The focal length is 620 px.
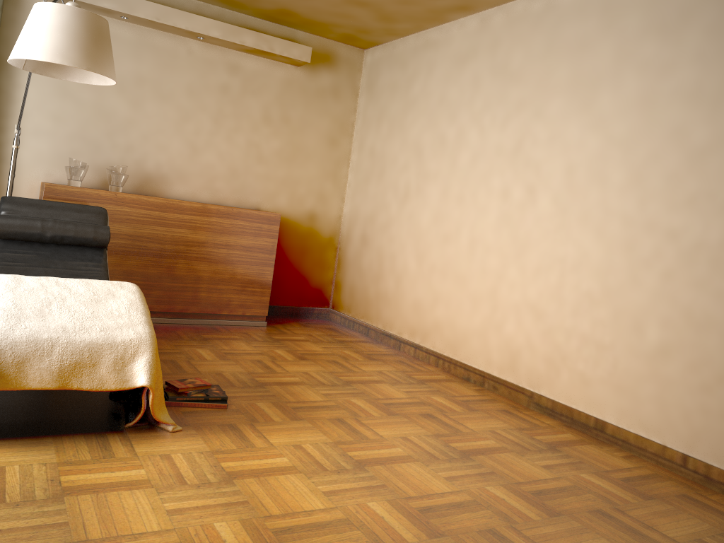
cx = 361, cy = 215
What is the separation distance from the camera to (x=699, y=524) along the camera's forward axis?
7.40ft

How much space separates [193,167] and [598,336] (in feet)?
10.7

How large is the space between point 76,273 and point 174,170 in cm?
168

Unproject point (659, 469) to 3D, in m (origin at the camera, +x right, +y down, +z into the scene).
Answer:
(1.33, 1.14, 2.79)

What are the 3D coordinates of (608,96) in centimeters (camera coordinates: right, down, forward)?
(131, -63, 333)

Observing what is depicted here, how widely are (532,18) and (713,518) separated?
2.84 m

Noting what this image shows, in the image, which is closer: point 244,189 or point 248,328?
point 248,328

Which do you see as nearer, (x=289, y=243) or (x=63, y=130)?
(x=63, y=130)

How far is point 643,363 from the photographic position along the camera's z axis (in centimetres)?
297

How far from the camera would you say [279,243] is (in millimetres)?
5393

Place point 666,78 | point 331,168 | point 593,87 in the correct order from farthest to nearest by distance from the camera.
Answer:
point 331,168 > point 593,87 > point 666,78

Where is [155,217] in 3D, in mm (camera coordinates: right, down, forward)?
(-1463, 15, 4433)

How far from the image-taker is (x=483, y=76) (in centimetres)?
423

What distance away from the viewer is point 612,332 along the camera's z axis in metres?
3.14

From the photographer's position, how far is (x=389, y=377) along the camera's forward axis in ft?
12.5

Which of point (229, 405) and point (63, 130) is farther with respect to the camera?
point (63, 130)

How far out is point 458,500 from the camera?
2.19 metres

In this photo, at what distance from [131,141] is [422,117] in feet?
7.29

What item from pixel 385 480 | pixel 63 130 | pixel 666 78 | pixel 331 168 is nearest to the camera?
pixel 385 480

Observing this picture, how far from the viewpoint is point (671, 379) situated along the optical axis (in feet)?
9.34

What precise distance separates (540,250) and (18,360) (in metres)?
2.67

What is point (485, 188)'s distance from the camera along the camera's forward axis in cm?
408

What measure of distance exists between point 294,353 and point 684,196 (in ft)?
8.17
